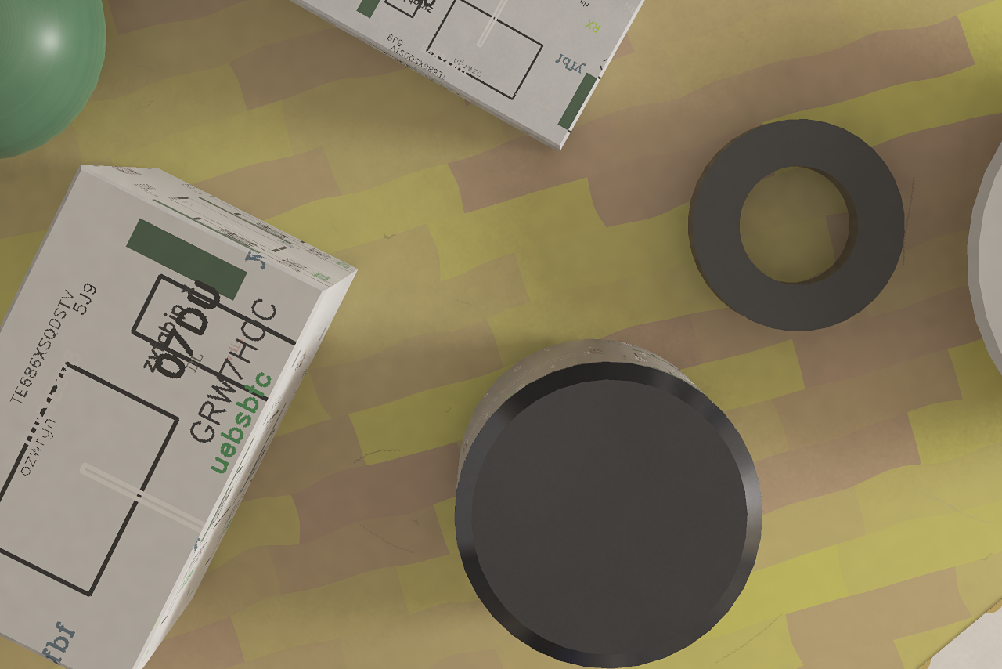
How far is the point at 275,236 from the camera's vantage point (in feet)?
2.440

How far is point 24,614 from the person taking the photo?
64.2cm

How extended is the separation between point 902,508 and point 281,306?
232mm

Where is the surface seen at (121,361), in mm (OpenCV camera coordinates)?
(-84, 6, 640)

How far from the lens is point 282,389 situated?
68.0cm

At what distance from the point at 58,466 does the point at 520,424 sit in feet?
0.370

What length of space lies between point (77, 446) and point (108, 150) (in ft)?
0.555

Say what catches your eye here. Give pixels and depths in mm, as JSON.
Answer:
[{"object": "can", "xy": [604, 505], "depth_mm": 686}]

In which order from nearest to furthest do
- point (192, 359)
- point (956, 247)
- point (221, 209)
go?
point (192, 359) < point (221, 209) < point (956, 247)

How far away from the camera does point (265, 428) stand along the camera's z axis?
69.8 centimetres

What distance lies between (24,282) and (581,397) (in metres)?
0.136

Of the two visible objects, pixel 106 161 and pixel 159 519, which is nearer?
pixel 159 519

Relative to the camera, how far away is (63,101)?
74.3cm

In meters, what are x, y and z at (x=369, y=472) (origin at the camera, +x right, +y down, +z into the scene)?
(-0.036, 0.038, 0.796)

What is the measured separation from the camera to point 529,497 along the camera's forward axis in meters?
0.686

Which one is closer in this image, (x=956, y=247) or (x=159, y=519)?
(x=159, y=519)

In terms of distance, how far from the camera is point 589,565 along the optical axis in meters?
0.687

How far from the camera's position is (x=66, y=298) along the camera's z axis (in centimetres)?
63.9
